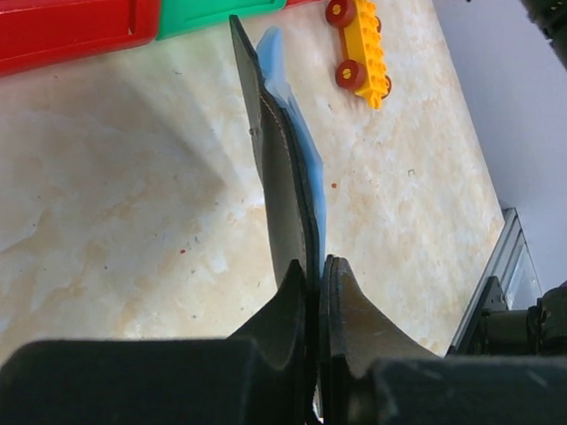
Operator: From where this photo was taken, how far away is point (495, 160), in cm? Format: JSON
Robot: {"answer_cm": 74.8}
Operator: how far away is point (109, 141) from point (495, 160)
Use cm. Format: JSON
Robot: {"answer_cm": 70.0}
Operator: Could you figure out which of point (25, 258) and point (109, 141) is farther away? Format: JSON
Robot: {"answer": "point (109, 141)"}
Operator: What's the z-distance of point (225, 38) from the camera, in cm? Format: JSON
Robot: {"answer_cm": 31.1}
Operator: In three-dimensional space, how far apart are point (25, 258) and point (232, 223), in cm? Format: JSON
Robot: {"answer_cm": 11.9}
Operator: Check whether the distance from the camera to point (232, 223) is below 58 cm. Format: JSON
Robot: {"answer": true}
